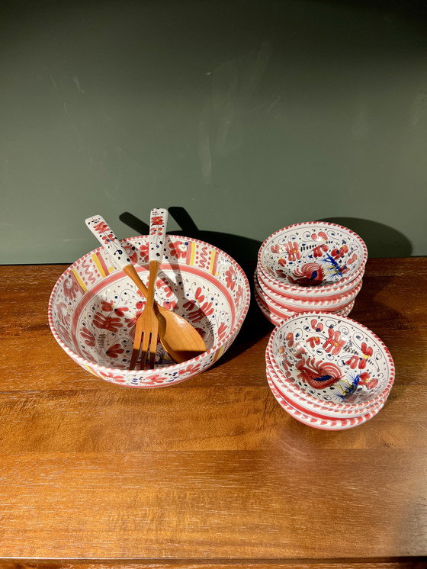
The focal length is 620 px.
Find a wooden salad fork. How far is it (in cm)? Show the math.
Position in the image: (149, 310)
Endpoints: (141, 368), (161, 210)
Apparent span = √((161 − 141)² + (368 − 210)²) = 159 px
Real span ≈ 22.2 cm
Distance from the camera = focal length × real span / apparent span = 620 × 22.2 / 159 = 86.6 cm
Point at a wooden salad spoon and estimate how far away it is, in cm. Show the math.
Position in the image: (168, 319)
Endpoints: (91, 216), (194, 357)
Apparent span = √((194 − 91)² + (357 − 216)²) = 175 px
Real span ≈ 24.3 cm
Distance from the camera = focal length × real span / apparent span = 620 × 24.3 / 175 = 86.1 cm
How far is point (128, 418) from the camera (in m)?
0.808
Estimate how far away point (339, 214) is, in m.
1.008
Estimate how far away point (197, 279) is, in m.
0.962
